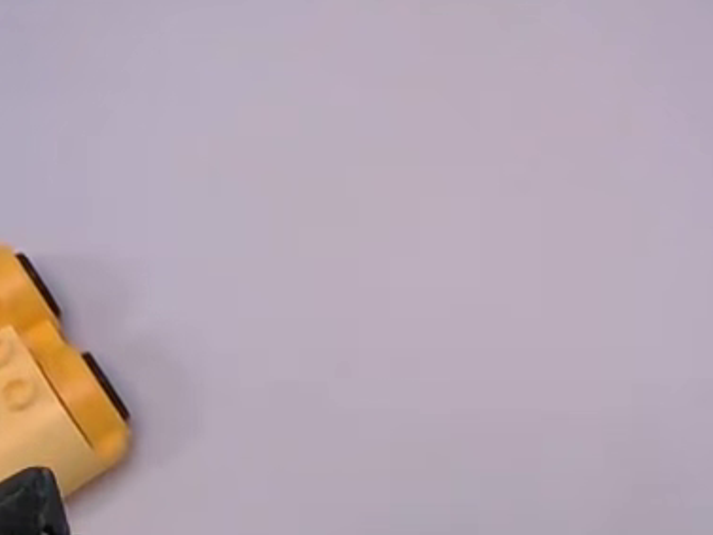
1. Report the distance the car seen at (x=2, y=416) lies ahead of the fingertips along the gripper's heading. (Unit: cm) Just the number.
9.5
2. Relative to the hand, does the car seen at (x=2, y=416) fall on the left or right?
left
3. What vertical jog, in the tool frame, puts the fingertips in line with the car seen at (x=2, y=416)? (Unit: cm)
6.5 down
